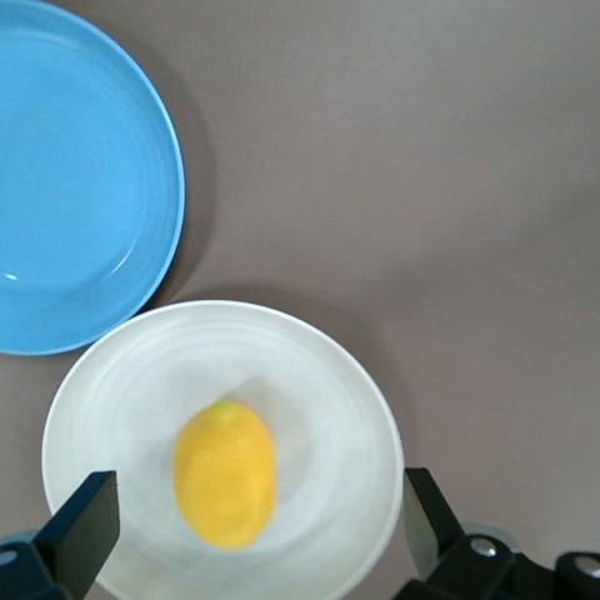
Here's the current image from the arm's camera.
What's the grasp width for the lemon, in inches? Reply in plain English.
2in wide.
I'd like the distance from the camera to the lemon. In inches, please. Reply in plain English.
10in.
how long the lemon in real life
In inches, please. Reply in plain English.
3in or so.
